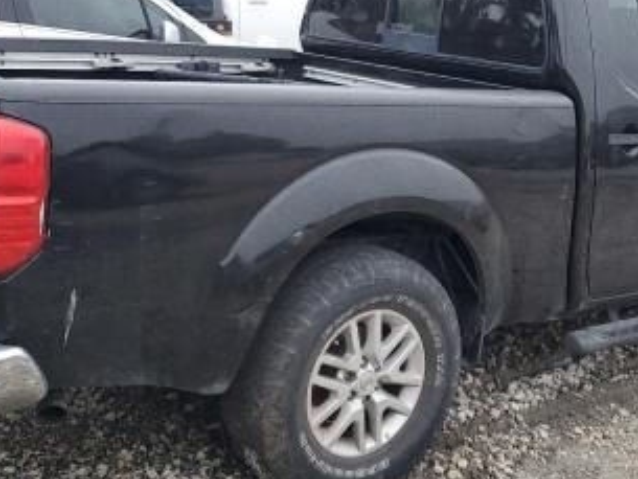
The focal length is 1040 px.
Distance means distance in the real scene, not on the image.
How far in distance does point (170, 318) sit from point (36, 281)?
38cm

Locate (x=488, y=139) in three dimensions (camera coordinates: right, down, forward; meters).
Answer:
(0.56, -0.33, 3.37)

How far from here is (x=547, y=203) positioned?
355cm

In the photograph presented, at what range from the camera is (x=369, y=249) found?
325cm

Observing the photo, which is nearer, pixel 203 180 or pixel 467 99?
pixel 203 180

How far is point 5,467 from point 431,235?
1585 millimetres

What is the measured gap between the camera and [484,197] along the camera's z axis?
3.37 m

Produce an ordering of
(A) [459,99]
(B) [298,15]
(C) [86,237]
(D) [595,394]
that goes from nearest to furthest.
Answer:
(C) [86,237]
(A) [459,99]
(D) [595,394]
(B) [298,15]

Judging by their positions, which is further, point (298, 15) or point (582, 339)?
point (298, 15)

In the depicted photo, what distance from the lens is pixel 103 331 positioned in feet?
9.12

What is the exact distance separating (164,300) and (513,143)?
1313 millimetres

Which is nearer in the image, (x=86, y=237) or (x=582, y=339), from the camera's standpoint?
(x=86, y=237)

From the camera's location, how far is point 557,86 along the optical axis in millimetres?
3632

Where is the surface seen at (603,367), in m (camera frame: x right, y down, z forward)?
(1.26, 0.56, 4.52)

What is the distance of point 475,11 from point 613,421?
169 cm

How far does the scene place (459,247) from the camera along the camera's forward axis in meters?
3.47

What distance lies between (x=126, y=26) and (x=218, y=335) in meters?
4.34

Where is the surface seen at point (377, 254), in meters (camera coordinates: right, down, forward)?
(0.18, 0.05, 3.25)

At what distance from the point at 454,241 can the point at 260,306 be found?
2.64 feet

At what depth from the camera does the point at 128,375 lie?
2.86 metres

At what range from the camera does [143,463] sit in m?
3.57

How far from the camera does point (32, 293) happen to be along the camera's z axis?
2667mm

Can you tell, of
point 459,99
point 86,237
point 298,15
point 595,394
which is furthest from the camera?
point 298,15
